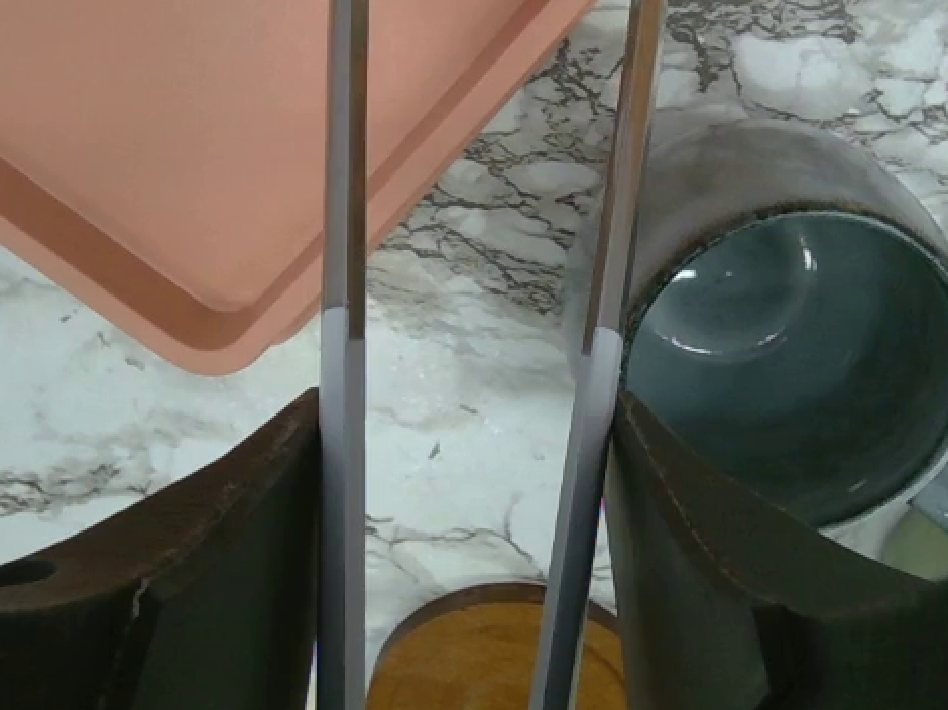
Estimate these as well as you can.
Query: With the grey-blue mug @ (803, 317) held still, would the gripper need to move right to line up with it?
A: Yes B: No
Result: A
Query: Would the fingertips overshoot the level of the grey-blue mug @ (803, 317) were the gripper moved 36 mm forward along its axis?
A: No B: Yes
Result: A
